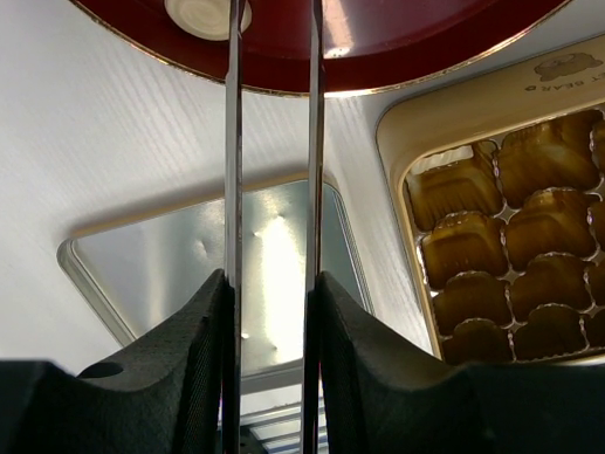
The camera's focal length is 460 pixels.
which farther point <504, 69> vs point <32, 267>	point <32, 267>
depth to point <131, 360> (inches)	3
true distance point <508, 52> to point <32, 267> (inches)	12
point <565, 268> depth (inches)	11
